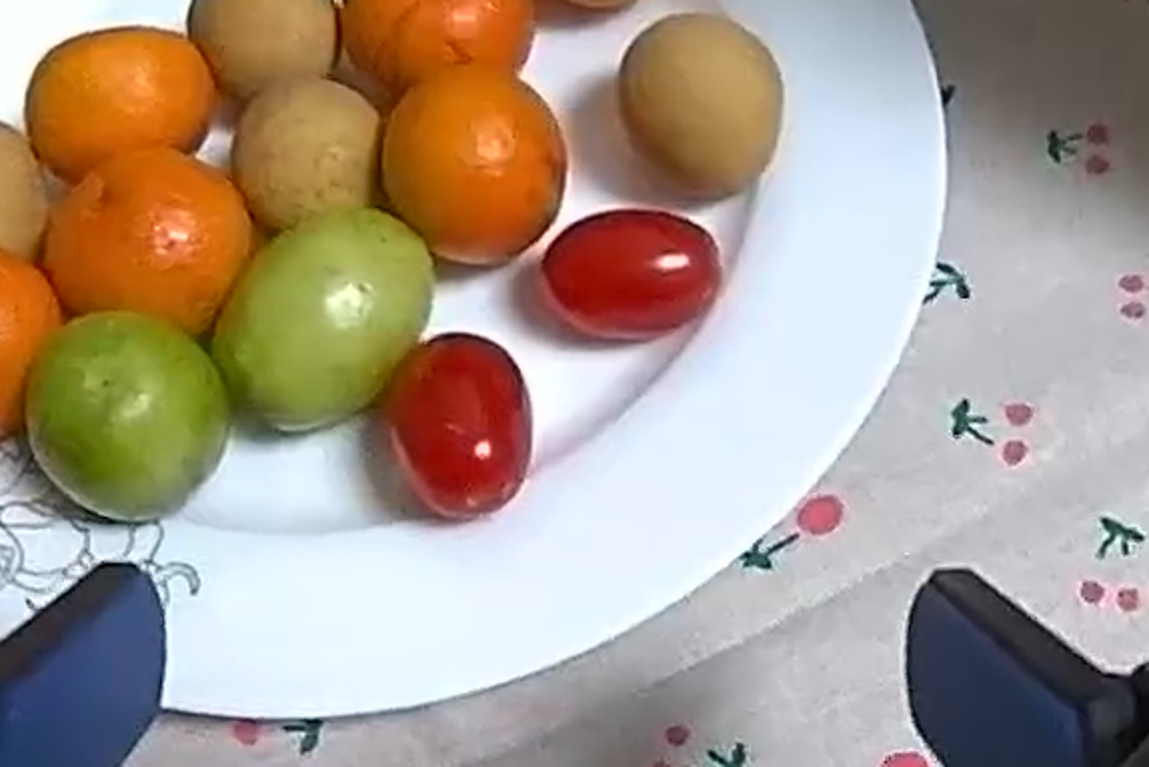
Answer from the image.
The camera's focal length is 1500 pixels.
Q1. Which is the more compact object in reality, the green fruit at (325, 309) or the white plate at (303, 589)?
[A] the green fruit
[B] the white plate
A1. [A]

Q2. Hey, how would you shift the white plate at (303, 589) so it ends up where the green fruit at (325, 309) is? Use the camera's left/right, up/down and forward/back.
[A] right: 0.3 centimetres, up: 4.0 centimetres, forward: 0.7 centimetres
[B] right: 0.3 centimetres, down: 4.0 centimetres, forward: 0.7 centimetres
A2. [A]

